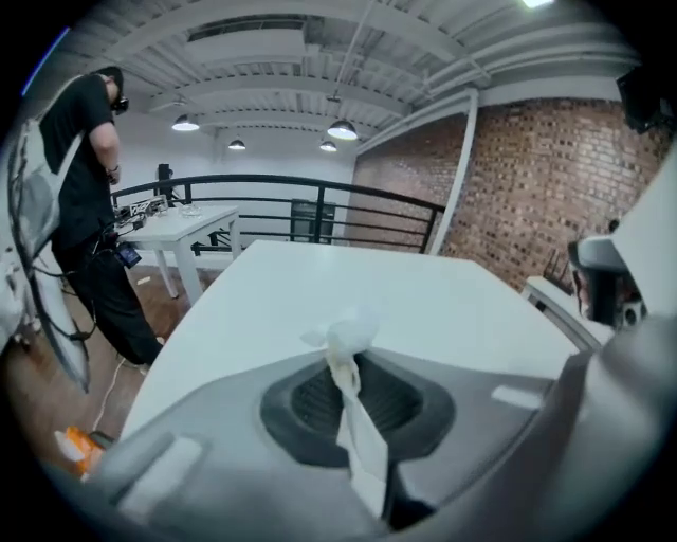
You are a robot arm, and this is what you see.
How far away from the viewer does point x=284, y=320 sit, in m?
0.200 metres or so.
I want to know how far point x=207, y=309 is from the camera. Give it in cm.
Somewhere near 18.3 centimetres.
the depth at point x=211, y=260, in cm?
It's about 141.8 centimetres away.
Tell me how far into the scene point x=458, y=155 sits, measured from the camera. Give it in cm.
Roughly 148.2 centimetres from the viewpoint.
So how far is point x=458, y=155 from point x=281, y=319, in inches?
Straight line: 97.8 inches.
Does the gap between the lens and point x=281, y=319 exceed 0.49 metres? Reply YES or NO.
NO
